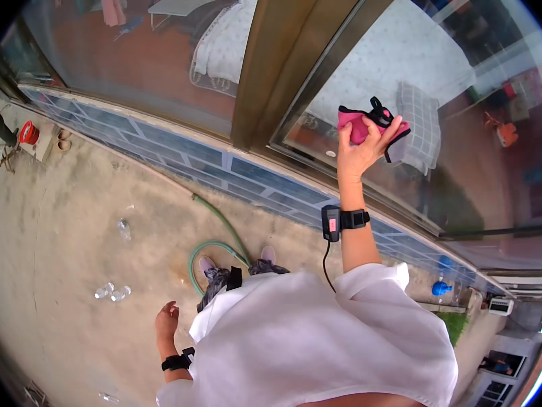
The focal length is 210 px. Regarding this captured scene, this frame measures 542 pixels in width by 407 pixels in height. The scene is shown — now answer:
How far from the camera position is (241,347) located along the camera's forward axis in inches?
8.53

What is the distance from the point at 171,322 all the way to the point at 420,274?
2.184 m

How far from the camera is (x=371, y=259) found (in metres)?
0.371

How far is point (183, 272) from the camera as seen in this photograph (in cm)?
121.2

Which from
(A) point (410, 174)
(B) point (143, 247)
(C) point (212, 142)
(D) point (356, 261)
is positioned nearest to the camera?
(D) point (356, 261)

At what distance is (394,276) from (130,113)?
85.7 cm

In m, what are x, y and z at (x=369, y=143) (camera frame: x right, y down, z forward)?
(0.167, -0.103, 0.315)

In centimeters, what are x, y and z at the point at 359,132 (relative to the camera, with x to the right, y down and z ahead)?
(16.0, -12.9, 33.9)

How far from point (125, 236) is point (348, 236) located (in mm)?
1328

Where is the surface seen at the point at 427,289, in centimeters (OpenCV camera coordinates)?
(170.0, 93.9, 165.5)

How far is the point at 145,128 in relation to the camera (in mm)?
613

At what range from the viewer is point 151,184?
4.032 ft

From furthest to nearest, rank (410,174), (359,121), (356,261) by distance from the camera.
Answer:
1. (410,174)
2. (356,261)
3. (359,121)

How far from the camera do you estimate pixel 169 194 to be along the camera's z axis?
49.38 inches

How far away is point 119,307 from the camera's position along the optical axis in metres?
1.033

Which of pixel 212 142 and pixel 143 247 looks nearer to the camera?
pixel 212 142

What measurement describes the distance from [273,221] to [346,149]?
1.086 meters

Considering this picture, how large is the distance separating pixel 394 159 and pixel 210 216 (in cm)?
116.8

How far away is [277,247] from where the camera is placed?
53.57 inches

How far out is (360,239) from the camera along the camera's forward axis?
1.224 feet

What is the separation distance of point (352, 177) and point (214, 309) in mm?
369

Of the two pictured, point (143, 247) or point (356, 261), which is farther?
point (143, 247)
